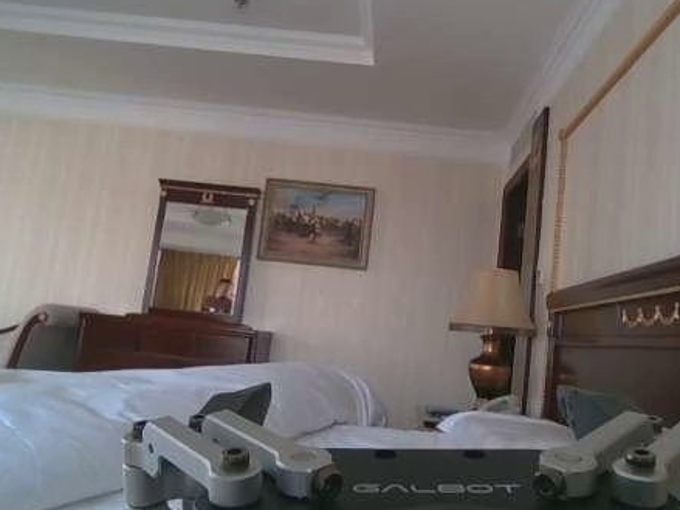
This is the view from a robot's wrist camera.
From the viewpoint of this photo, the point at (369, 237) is 438 centimeters away.
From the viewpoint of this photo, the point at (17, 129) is 469 centimeters away.
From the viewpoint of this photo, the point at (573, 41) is 279 centimeters away.
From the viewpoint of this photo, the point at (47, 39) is 378 centimeters away.
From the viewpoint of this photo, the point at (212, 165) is 455 centimeters away.
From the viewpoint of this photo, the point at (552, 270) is 276 centimeters away.
